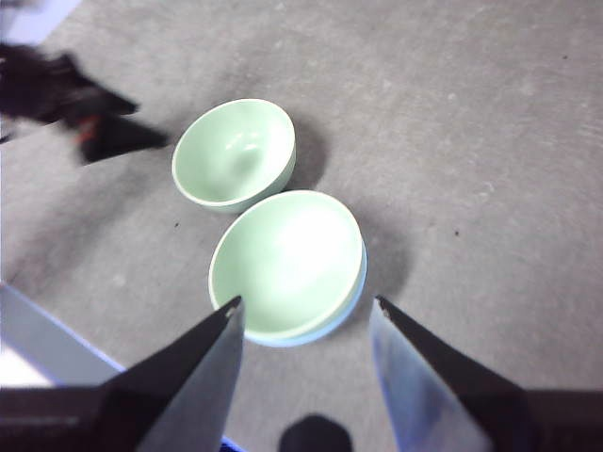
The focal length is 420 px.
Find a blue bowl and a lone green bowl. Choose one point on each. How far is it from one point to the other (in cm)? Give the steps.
Blue bowl: pixel (326, 328), depth ≈ 32.8 cm
Lone green bowl: pixel (234, 152), depth ≈ 50.2 cm
Difference across the image ≈ 19.5 cm
Depth difference = 50.2 - 32.8 = 17.4 cm
Total distance = √(difference across the image² + depth difference²) = √(19.5² + 17.4²) = 26.1 cm
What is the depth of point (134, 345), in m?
0.43
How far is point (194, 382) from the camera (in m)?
0.09
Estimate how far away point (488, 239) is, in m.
0.39
